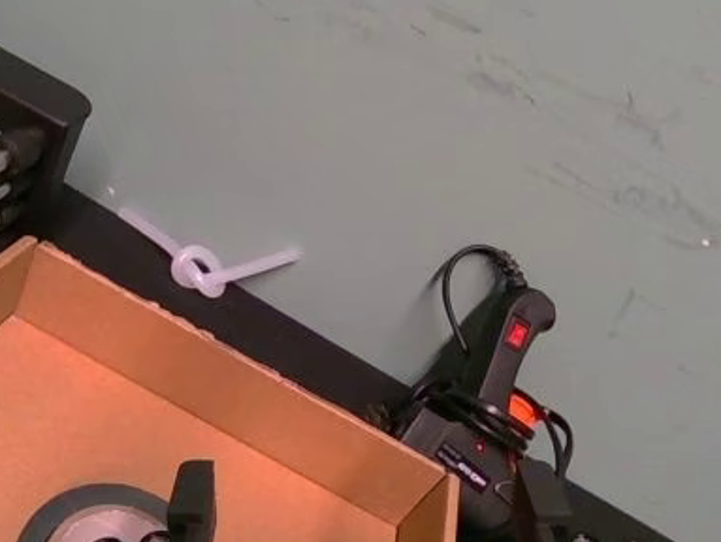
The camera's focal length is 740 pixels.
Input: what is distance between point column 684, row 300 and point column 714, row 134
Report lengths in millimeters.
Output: 80
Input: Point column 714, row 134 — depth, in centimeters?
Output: 31.7
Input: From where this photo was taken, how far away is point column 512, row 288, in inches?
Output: 14.0
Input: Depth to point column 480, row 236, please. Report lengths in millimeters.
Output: 361
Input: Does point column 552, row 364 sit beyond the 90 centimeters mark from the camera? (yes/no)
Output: no
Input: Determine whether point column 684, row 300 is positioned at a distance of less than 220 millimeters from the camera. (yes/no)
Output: no
